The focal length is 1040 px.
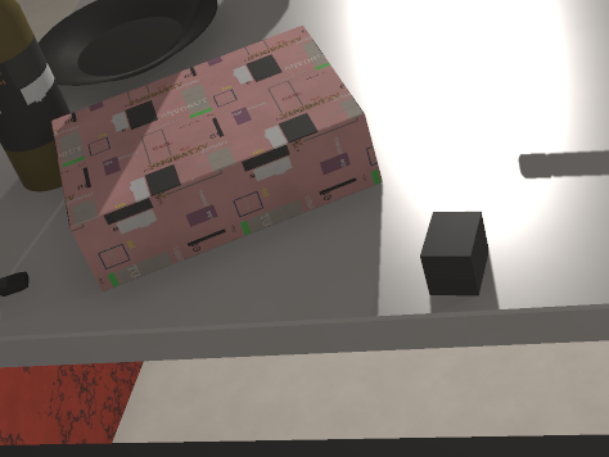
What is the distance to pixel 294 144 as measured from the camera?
690 mm

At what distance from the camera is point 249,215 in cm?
71.1

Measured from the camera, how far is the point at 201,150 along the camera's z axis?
70.8 centimetres

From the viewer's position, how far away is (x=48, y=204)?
81.7 cm

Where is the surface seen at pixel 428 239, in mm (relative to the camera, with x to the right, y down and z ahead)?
(73, 6, 619)

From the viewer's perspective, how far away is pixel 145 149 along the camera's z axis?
728 millimetres

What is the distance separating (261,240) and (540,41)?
0.925ft

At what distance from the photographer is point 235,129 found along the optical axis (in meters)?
0.718

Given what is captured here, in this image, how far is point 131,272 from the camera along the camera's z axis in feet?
2.332

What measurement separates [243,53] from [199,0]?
0.724 feet

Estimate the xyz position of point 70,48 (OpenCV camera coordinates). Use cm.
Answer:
(-22.6, -17.4, 100.7)

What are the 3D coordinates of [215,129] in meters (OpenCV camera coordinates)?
(-0.062, -0.069, 0.725)

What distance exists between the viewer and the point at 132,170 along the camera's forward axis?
711 mm

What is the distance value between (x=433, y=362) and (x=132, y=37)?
86.9cm

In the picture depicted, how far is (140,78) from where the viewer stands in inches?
37.00
